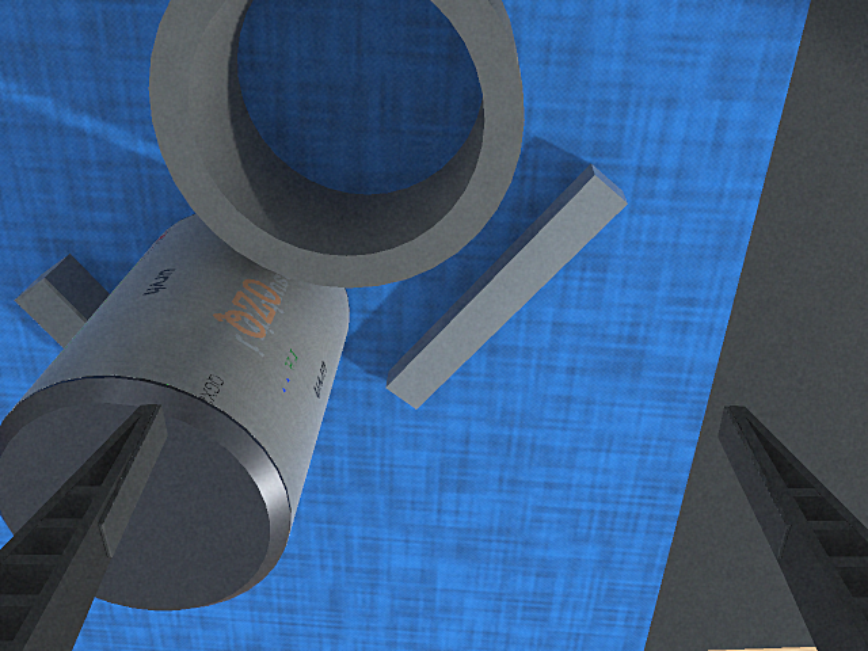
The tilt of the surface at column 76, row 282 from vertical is 0 deg.
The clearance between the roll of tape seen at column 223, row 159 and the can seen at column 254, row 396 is 0.5 cm.
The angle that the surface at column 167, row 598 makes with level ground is 0 deg.
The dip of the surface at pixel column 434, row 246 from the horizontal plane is 0 deg.
